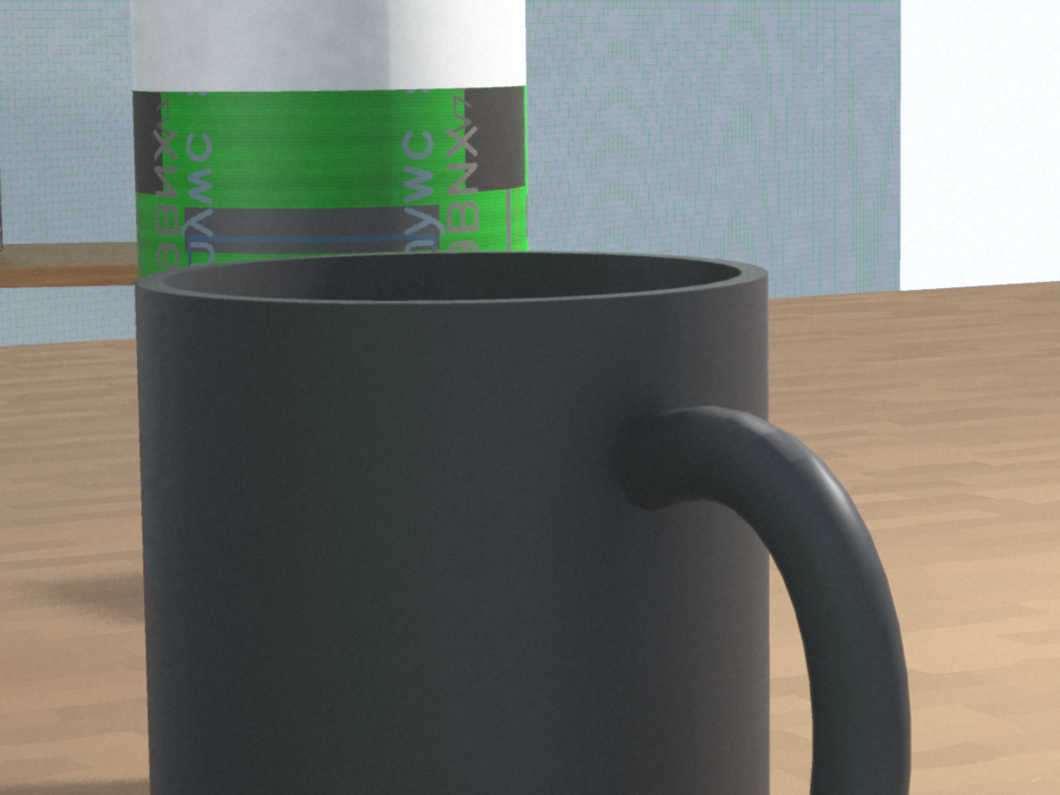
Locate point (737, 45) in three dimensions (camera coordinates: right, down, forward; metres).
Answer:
(0.360, -0.611, 5.026)

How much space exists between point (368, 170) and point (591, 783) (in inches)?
5.18

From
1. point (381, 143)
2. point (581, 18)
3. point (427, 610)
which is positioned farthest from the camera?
point (581, 18)

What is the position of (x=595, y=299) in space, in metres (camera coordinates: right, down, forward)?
(0.007, -0.010, 0.306)

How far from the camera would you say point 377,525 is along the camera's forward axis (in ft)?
1.003

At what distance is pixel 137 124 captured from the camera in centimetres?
43.5

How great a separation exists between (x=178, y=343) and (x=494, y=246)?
0.389 ft

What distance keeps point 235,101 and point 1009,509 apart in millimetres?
374

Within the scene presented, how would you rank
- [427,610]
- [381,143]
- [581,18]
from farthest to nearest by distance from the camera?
1. [581,18]
2. [381,143]
3. [427,610]

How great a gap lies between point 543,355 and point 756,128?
189.81 inches

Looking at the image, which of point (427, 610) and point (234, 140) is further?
point (234, 140)

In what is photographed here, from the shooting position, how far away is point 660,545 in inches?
12.34

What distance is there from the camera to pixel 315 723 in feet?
1.020

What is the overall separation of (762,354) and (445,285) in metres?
0.057

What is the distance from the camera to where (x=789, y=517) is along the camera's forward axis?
28.9 cm

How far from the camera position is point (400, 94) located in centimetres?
41.7

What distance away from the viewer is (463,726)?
12.12 inches

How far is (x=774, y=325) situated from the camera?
1.217m

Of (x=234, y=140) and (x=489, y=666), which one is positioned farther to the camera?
(x=234, y=140)

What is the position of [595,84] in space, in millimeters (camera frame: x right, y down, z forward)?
(108, -513, 4741)

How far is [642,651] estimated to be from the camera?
1.028 ft

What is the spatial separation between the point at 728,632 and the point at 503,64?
0.133 metres
